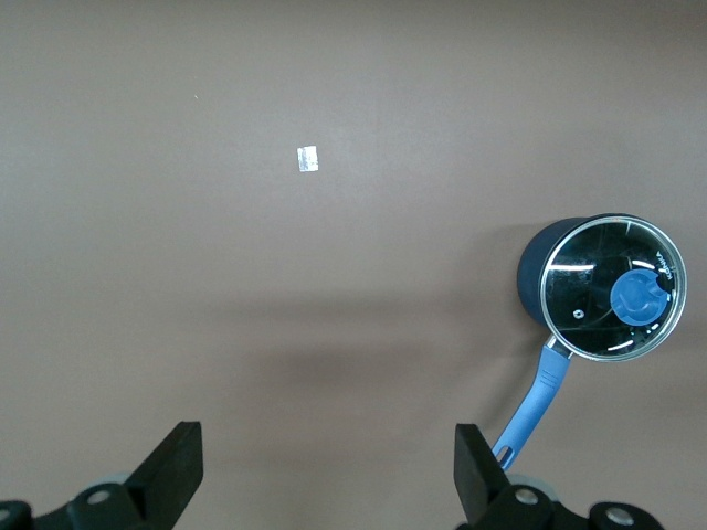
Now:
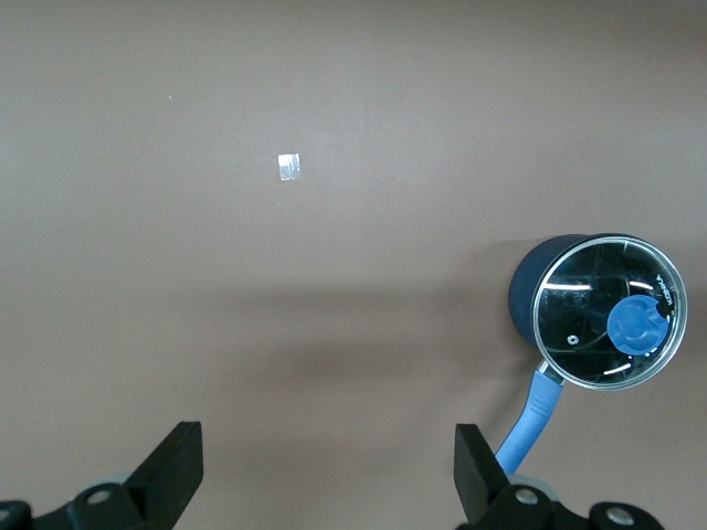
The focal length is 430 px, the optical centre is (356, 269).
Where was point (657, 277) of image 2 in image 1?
[657, 254]
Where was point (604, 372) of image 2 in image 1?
[609, 348]
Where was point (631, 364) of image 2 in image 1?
[634, 341]
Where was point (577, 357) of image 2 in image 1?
[583, 332]
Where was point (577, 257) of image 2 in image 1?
[581, 237]
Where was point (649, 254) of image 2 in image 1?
[649, 233]
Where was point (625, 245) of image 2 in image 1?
[628, 225]
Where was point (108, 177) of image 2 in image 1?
[139, 172]
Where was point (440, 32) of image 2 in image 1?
[447, 29]
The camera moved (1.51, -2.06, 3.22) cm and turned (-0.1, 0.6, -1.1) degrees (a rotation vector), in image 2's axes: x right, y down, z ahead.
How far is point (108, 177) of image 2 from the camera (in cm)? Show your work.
Match in image 1: (139, 172)
Lens distortion: small
Corrected for the turn = (139, 172) rotated by (0.1, -0.6, 1.1) degrees = (135, 166)
Disparity in x = 135 - 108 = 27 px
Pixels from centre = 135 - 356 = -221 px
Depth = (focal length × move right - pixels from centre × move ahead) / disparity = (430 × 1.51 - (-221) × 3.22) / 27 = (649.3 - (-711.62)) / 27 = 1360.92 / 27 = 50.4 cm
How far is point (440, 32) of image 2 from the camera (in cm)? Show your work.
Match in image 1: (447, 29)
Lens distortion: small
Corrected for the turn = (447, 29) rotated by (0.1, -0.6, 1.1) degrees = (447, 30)
Disparity in x = 447 - 440 = 7 px, too small to triangulate
Estimated depth ≈ 50.0 cm
